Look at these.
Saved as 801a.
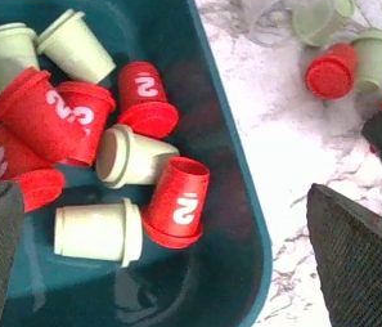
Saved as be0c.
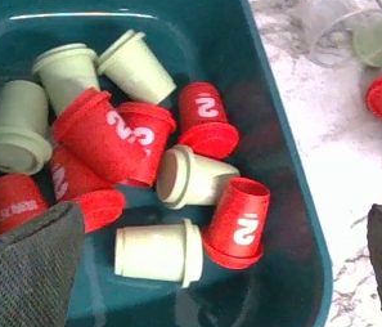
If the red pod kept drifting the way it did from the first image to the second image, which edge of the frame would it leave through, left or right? right
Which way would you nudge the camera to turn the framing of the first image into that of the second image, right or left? left
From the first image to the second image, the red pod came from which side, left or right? left
